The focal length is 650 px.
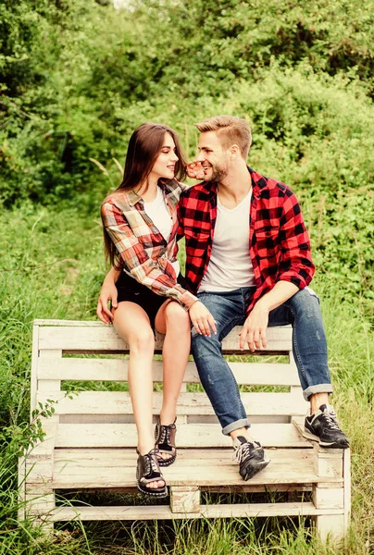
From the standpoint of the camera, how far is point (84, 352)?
9.98ft

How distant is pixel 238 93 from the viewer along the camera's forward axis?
27.0ft

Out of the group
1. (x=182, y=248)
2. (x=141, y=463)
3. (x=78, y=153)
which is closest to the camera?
(x=141, y=463)

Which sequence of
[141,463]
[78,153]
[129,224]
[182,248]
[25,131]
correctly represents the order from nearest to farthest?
[141,463] → [129,224] → [182,248] → [25,131] → [78,153]

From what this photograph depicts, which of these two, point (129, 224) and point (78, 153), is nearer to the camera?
point (129, 224)

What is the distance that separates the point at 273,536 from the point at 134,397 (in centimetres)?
83

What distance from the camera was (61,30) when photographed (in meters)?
8.04

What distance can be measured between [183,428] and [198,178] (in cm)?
121

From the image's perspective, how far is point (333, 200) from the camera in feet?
19.4

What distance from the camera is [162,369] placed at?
308 cm

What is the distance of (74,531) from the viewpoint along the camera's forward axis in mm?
2646

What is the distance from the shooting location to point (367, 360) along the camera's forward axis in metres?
4.19

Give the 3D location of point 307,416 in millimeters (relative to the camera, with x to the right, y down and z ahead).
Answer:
(526, 606, 2818)

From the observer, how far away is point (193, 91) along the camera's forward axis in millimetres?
9484

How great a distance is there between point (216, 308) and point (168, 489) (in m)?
0.85

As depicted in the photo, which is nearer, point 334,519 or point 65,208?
point 334,519

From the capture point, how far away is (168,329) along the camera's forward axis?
112 inches

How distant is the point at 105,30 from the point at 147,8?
1055 mm

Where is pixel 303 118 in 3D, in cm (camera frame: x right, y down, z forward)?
(127, -173, 706)

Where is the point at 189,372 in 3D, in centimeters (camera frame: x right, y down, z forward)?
(1, 45, 305)

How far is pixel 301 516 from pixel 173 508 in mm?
556

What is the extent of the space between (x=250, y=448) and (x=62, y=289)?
3.09m

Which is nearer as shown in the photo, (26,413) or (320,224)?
(26,413)
